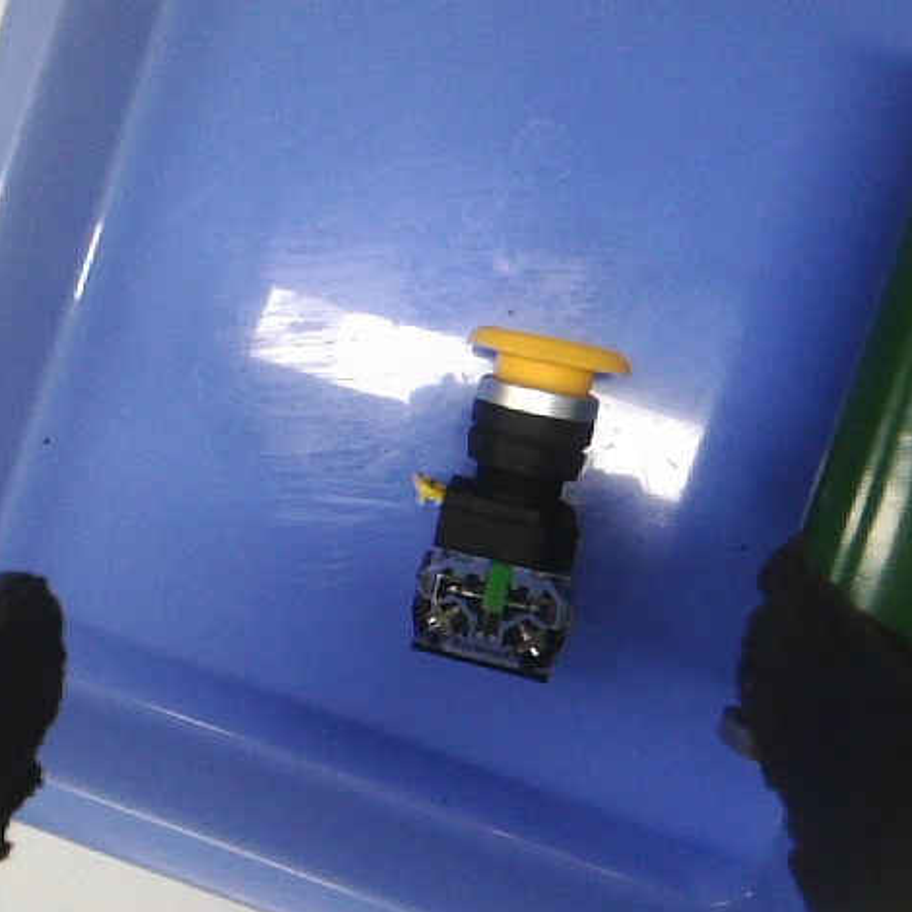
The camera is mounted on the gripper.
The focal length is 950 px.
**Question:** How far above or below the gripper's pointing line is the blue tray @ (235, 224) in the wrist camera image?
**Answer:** Moving 37 millimeters up aligns it.

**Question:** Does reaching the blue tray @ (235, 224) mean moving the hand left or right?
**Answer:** Left, as far as I can tell.

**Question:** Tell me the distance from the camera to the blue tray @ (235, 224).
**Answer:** 232 millimeters, roughly.

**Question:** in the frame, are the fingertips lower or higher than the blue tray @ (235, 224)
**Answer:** In the frame, the fingertips appear lower than the blue tray @ (235, 224).

